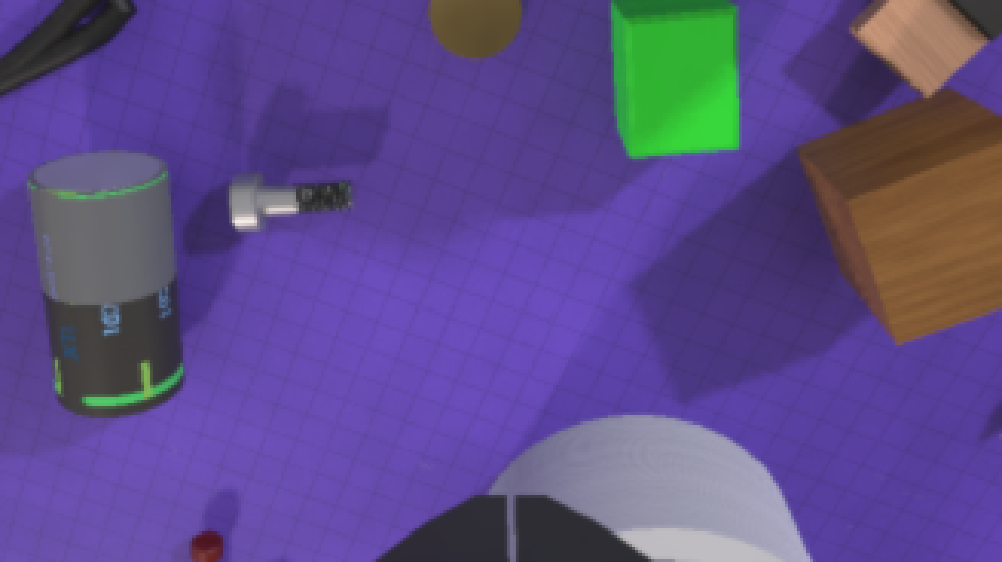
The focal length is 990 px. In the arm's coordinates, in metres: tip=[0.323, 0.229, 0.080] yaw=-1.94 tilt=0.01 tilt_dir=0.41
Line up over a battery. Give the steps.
Battery: pixel (108, 282)
Spot straight below the gripper: (500, 179)
Offset right in the image ≈ -0.094 m
Offset up in the image ≈ -0.014 m
Image right, in the arm's axes = (cos(yaw), sin(yaw)) = (cos(-1.94), sin(-1.94)) = (-0.361, -0.933)
Image up, in the arm's axes = (-sin(yaw), cos(yaw)) = (0.933, -0.361)
Move = offset right × image right + offset up × image up = -0.094 × (-0.361, -0.933) + (-0.014) × (0.933, -0.361) = (0.021, 0.093) m
New position = tip + move = (0.323, 0.229) + (0.021, 0.093) = (0.344, 0.322) m
Length of the move = √(0.021² + 0.093²) = 0.095 m
Already lined up (within 0.02 m)? 0.095 ≥ 0.02, so no
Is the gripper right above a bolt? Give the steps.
Bolt: pixel (285, 197)
Spot straight below the gripper: (500, 179)
Offset right in the image ≈ -0.053 m
Offset up in the image ≈ 0.000 m
Image right, in the arm's axes = (cos(yaw), sin(yaw)) = (cos(-1.94), sin(-1.94)) = (-0.361, -0.933)
Image up, in the arm's axes = (-sin(yaw), cos(yaw)) = (0.933, -0.361)
Move = offset right × image right + offset up × image up = -0.053 × (-0.361, -0.933) + 0.000 × (0.933, -0.361) = (0.019, 0.049) m
New position = tip + move = (0.323, 0.229) + (0.019, 0.049) = (0.342, 0.278) m
Length of the move = √(0.019² + 0.049²) = 0.053 m
Lined up (within 0.02 m)? 0.053 ≥ 0.02, so no
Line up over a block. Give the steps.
Block: pixel (676, 71)
Spot straight below the gripper: (500, 179)
Offset right in the image ≈ 0.039 m
Offset up in the image ≈ 0.035 m
Image right, in the arm's axes = (cos(yaw), sin(yaw)) = (cos(-1.94), sin(-1.94)) = (-0.361, -0.933)
Image up, in the arm's axes = (-sin(yaw), cos(yaw)) = (0.933, -0.361)
Move = offset right × image right + offset up × image up = 0.039 × (-0.361, -0.933) + 0.035 × (0.933, -0.361) = (0.019, -0.049) m
New position = tip + move = (0.323, 0.229) + (0.019, -0.049) = (0.342, 0.180) m
Length of the move = √(0.019² + (-0.049)²) = 0.053 m
Already lined up (within 0.02 m)? 0.053 ≥ 0.02, so no
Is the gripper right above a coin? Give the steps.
Coin: pixel (475, 10)
Spot straight below the gripper: (500, 179)
Offset right in the image ≈ -0.006 m
Offset up in the image ≈ 0.045 m
Image right, in the arm's axes = (cos(yaw), sin(yaw)) = (cos(-1.94), sin(-1.94)) = (-0.361, -0.933)
Image up, in the arm's axes = (-sin(yaw), cos(yaw)) = (0.933, -0.361)
Move = offset right × image right + offset up × image up = -0.006 × (-0.361, -0.933) + 0.045 × (0.933, -0.361) = (0.044, -0.011) m
New position = tip + move = (0.323, 0.229) + (0.044, -0.011) = (0.367, 0.218) m
Length of the move = √(0.044² + (-0.011)²) = 0.045 m
Lined up (within 0.02 m)? 0.045 ≥ 0.02, so no
